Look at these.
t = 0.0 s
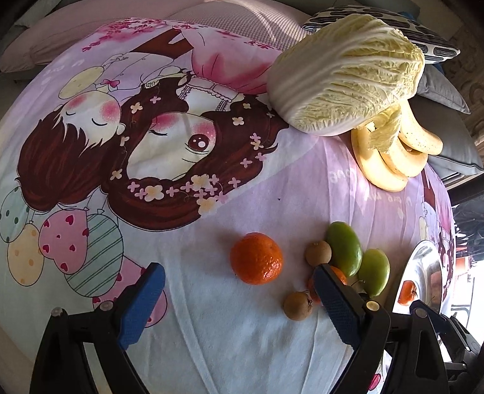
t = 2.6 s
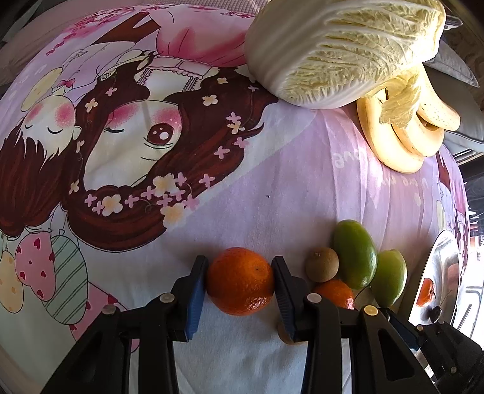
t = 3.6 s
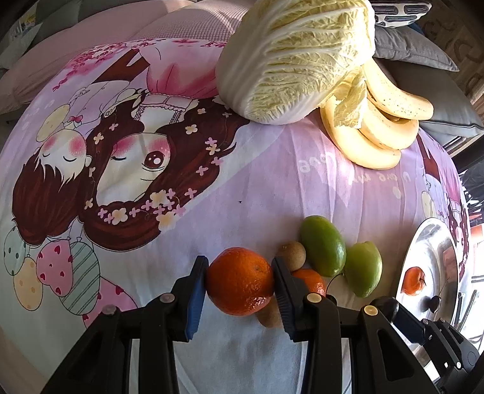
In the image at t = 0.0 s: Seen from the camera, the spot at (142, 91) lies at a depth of 17.3 cm.
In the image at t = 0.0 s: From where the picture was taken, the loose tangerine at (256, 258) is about 12.9 cm away.
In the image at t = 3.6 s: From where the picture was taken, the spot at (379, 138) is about 17.5 cm away.
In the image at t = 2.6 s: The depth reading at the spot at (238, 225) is 12.9 cm.
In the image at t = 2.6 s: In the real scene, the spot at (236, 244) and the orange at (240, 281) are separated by 3.6 cm, point to point.
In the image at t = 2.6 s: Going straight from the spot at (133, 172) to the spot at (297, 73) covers 13.7 cm.
